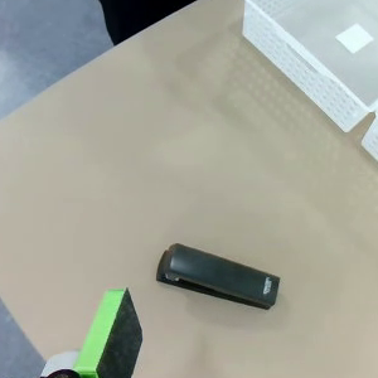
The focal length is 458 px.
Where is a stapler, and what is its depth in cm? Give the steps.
Pixel: (218, 277)
Edges: (160, 260), (276, 292)
Size in pixels = √((276 − 160)² + (292 − 260)²) = 120 px
True size ≈ 11.5 cm
Distance = focal length × true size / size in pixels = 458 × 11.5 / 120 = 43.9 cm
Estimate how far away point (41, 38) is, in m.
1.649
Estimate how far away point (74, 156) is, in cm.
49.5
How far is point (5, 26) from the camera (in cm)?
165.3
